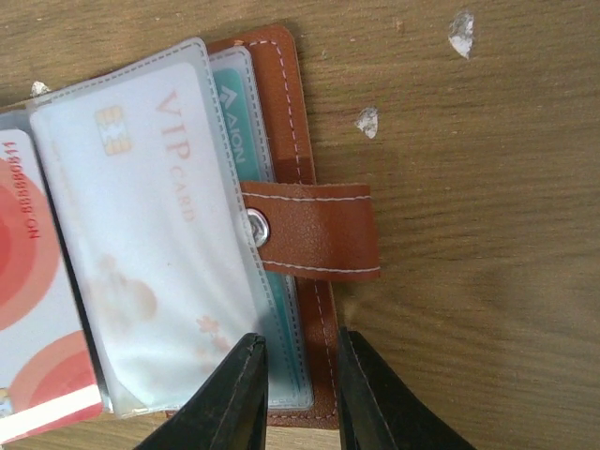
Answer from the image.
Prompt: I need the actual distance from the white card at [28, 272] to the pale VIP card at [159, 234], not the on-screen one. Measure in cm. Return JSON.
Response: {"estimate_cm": 4.1}

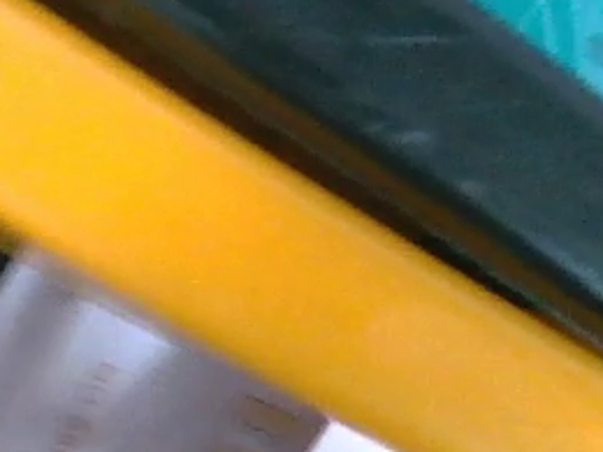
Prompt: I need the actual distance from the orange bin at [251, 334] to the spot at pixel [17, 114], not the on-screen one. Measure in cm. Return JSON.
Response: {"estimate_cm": 1.6}

